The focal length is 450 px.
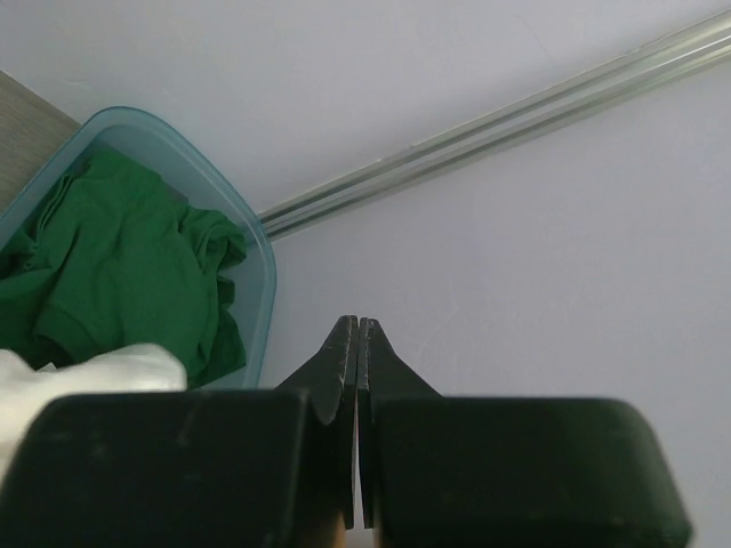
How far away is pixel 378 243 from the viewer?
507mm

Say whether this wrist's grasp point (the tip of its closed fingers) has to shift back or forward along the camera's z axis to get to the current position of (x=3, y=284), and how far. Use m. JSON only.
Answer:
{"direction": "forward", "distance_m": 0.144}

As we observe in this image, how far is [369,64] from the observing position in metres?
0.409

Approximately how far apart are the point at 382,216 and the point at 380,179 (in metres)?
0.042

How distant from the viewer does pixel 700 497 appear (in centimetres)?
29.1

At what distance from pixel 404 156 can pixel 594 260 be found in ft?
0.755

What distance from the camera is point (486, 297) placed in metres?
0.419

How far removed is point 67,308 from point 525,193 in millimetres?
414

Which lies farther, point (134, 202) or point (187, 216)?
point (187, 216)

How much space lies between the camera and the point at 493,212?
0.454 m

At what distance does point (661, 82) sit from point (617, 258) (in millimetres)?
190

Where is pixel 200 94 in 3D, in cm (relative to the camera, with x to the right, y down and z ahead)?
(-16.0, -17.2, 42.5)

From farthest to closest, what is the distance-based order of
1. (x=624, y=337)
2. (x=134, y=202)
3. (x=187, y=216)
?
(x=187, y=216) → (x=134, y=202) → (x=624, y=337)

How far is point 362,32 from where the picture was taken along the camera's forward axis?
1.251 ft

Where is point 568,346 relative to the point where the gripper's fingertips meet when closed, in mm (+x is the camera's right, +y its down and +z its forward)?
(169, 42, 218)

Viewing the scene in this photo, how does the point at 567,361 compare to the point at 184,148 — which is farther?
the point at 184,148

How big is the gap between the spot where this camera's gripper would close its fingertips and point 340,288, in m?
0.356

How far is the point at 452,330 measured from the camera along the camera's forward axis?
421mm

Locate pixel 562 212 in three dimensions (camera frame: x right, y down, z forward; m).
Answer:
(0.184, -0.057, 0.419)

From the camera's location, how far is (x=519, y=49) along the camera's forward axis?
0.405 m

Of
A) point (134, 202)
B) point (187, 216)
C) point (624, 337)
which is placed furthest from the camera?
point (187, 216)

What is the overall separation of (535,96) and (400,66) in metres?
0.145

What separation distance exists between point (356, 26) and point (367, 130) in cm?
11.8

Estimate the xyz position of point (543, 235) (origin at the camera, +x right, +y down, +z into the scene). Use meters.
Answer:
(0.165, -0.035, 0.418)

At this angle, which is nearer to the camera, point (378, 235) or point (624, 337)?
point (624, 337)

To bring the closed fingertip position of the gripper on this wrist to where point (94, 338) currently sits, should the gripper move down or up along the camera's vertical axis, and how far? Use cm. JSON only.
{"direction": "down", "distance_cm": 3.3}

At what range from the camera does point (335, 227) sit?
549mm
